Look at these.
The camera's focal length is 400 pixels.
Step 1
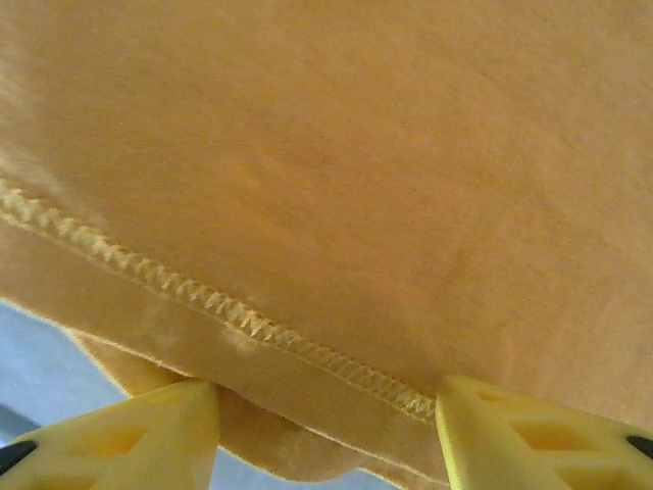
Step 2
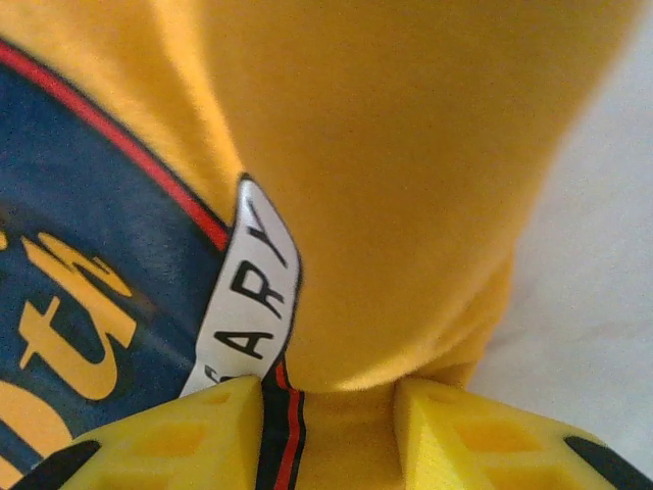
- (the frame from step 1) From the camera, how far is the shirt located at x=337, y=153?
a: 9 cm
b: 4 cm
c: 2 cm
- a
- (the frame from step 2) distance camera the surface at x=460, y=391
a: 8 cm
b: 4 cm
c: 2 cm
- a
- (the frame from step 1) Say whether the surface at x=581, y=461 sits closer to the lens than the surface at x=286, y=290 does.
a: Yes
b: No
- a
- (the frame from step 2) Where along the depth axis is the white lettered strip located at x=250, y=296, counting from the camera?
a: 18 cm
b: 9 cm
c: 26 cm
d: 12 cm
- b
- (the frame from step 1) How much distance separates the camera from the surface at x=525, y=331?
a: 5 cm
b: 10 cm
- b
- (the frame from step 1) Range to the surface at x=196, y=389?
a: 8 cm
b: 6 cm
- a
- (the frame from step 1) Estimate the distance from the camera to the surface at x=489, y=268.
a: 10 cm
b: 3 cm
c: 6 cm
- a
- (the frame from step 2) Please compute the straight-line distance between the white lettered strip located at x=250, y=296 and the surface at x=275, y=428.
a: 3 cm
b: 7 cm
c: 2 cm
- a
